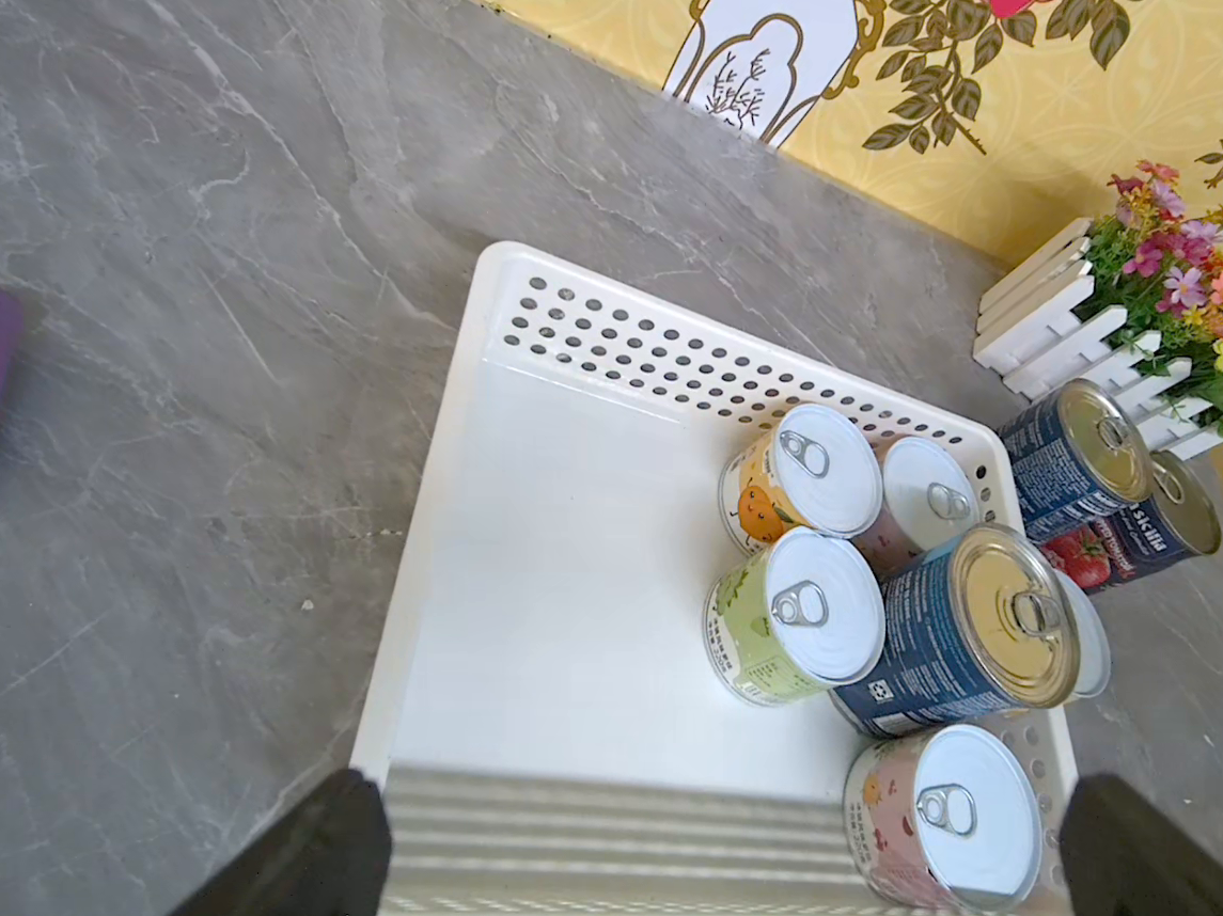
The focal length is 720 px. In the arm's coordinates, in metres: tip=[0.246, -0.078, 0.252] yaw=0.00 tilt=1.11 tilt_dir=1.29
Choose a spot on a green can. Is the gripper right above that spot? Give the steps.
Green can: at (796, 611)
Spot straight below the gripper: (398, 869)
Offset right in the picture ~ 0.154 m
Offset up in the picture ~ 0.102 m
Picture right, in the arm's axes = (cos(yaw), sin(yaw)) = (cos(0.00), sin(0.00)) = (1.000, 0.000)
Picture up, in the arm's axes = (-sin(yaw), cos(yaw)) = (0.000, 1.000)
Move = offset right * picture right + offset up * picture up = 0.154 * (1.000, 0.000) + 0.102 * (0.000, 1.000) = (0.154, 0.102) m
Target = tip + move = (0.246, -0.078) + (0.154, 0.102) = (0.400, 0.024) m
Distance to move = sqrt(0.154**2 + 0.102**2) = 0.185 m
Lined up (within 0.02 m)? 0.185 >= 0.02, so no
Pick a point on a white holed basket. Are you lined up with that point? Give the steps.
White holed basket: at (604, 803)
Spot straight below the gripper: (398, 869)
Offset right in the picture ~ 0.084 m
Offset up in the picture ~ 0.025 m
Picture right, in the arm's axes = (cos(yaw), sin(yaw)) = (cos(0.00), sin(0.00)) = (1.000, 0.000)
Picture up, in the arm's axes = (-sin(yaw), cos(yaw)) = (0.000, 1.000)
Move = offset right * picture right + offset up * picture up = 0.084 * (1.000, 0.000) + 0.025 * (0.000, 1.000) = (0.084, 0.025) m
Target = tip + move = (0.246, -0.078) + (0.084, 0.025) = (0.330, -0.053) m
Distance to move = sqrt(0.084**2 + 0.025**2) = 0.088 m
Lined up (within 0.02 m)? 0.088 >= 0.02, so no
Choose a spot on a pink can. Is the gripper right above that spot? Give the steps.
Pink can: at (938, 793)
Spot straight below the gripper: (398, 869)
Offset right in the picture ~ 0.227 m
Offset up in the picture ~ 0.030 m
Picture right, in the arm's axes = (cos(yaw), sin(yaw)) = (cos(0.00), sin(0.00)) = (1.000, 0.000)
Picture up, in the arm's axes = (-sin(yaw), cos(yaw)) = (0.000, 1.000)
Move = offset right * picture right + offset up * picture up = 0.227 * (1.000, 0.000) + 0.030 * (0.000, 1.000) = (0.227, 0.030) m
Target = tip + move = (0.246, -0.078) + (0.227, 0.030) = (0.473, -0.048) m
Distance to move = sqrt(0.227**2 + 0.030**2) = 0.229 m
Lined up (within 0.02 m)? 0.229 >= 0.02, so no
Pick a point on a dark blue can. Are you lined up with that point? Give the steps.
Dark blue can: at (1073, 442)
Spot straight below the gripper: (398, 869)
Offset right in the picture ~ 0.344 m
Offset up in the picture ~ 0.221 m
Picture right, in the arm's axes = (cos(yaw), sin(yaw)) = (cos(0.00), sin(0.00)) = (1.000, 0.000)
Picture up, in the arm's axes = (-sin(yaw), cos(yaw)) = (0.000, 1.000)
Move = offset right * picture right + offset up * picture up = 0.344 * (1.000, 0.000) + 0.221 * (0.000, 1.000) = (0.344, 0.221) m
Target = tip + move = (0.246, -0.078) + (0.344, 0.221) = (0.590, 0.143) m
Distance to move = sqrt(0.344**2 + 0.221**2) = 0.409 m
Lined up (within 0.02 m)? 0.409 >= 0.02, so no
